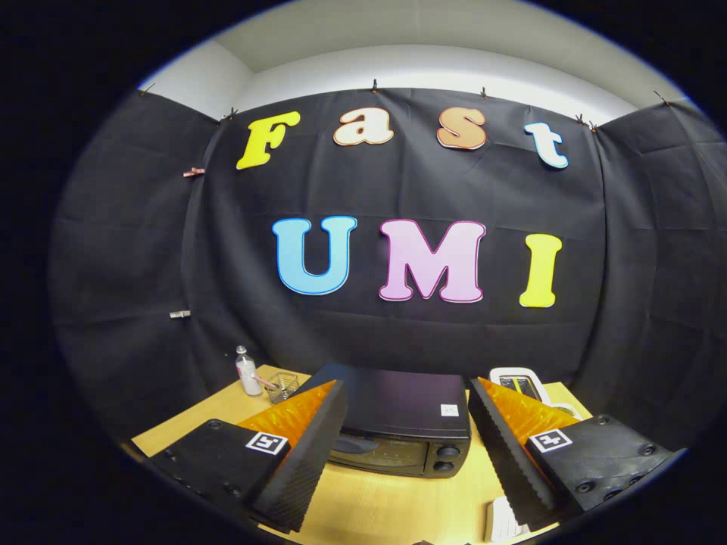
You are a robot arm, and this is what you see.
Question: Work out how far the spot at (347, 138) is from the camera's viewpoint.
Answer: about 814 mm

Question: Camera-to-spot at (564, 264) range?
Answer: about 704 mm

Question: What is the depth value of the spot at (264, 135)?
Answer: about 863 mm

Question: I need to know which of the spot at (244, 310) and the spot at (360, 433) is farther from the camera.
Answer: the spot at (244, 310)

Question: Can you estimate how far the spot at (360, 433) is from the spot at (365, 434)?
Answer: about 9 mm

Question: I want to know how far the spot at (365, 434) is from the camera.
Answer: about 296 mm

